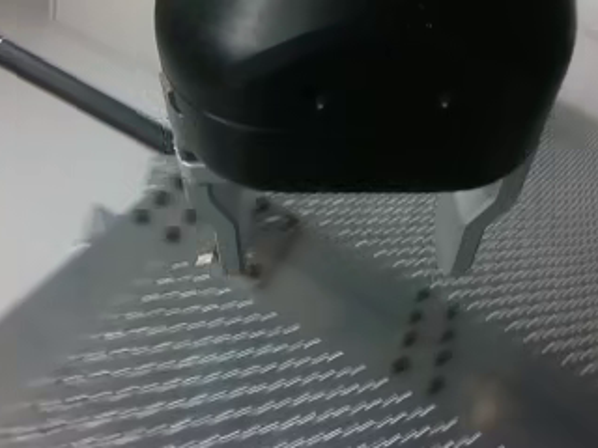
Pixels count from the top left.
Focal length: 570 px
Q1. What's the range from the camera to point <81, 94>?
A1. Close to 605 millimeters.

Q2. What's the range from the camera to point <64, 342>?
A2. Close to 356 millimeters.

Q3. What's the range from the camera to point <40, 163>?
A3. Close to 1380 millimeters.

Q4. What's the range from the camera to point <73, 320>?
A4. Close to 370 millimeters.

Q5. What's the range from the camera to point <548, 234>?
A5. Close to 681 millimeters.

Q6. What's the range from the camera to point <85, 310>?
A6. Close to 378 millimeters.

